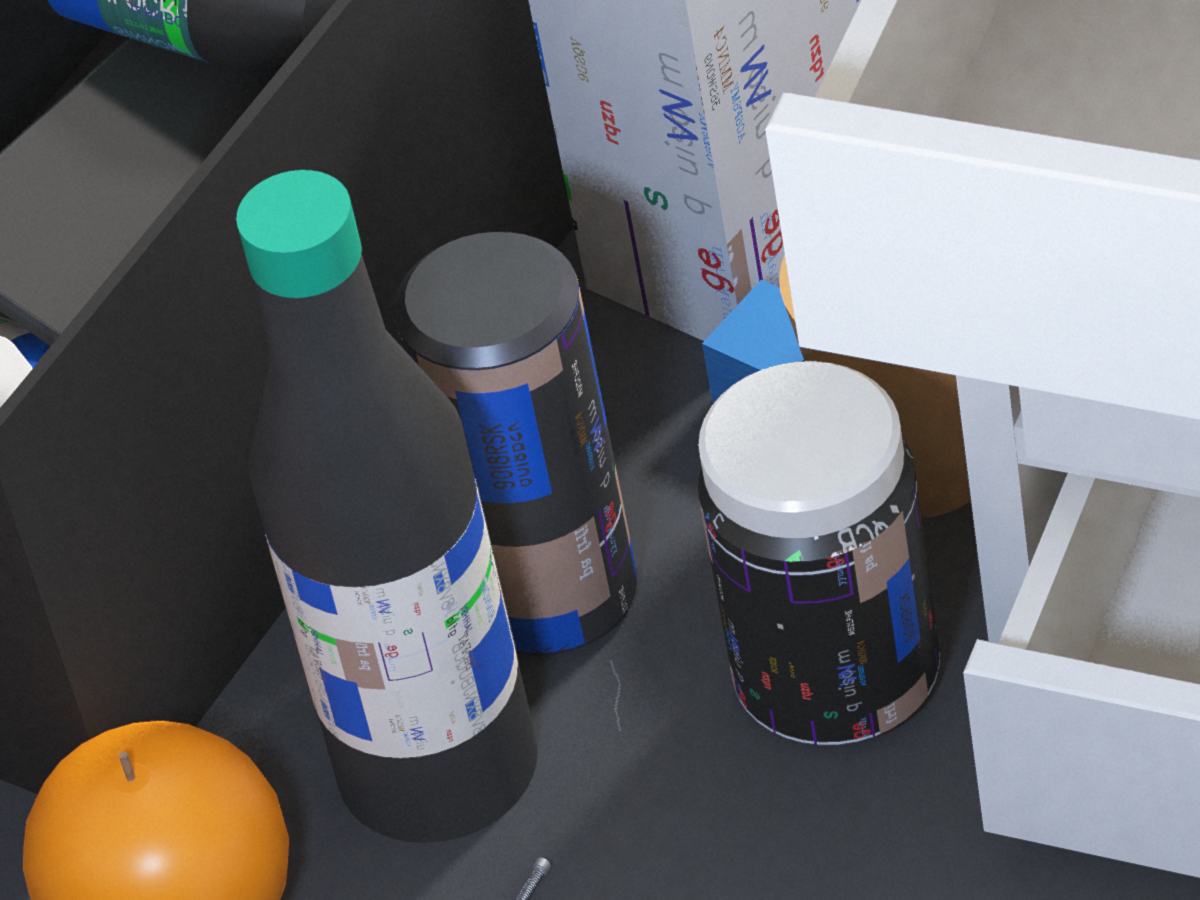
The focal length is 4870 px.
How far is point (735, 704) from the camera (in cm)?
143.4
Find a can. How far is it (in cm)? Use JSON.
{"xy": [527, 429], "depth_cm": 138.0}
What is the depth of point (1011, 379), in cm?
111.0
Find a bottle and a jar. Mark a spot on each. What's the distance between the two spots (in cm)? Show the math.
Bottle: pixel (378, 536), depth ≈ 131.6 cm
Jar: pixel (818, 553), depth ≈ 135.1 cm
Offset in the image plane ≈ 12.1 cm
Depth offset = 135.1 - 131.6 = 3.5 cm
Total distance = sqrt(offset in the image plane^2 + depth offset^2) = sqrt(12.1^2 + 3.5^2) = 12.6 cm
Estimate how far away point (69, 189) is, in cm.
149.0
